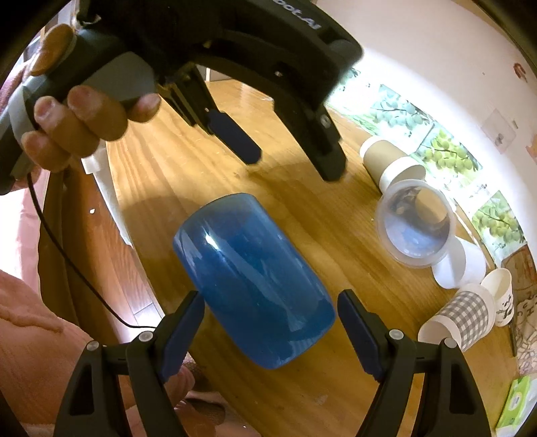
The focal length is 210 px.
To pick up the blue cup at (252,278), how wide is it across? 6.0 centimetres.
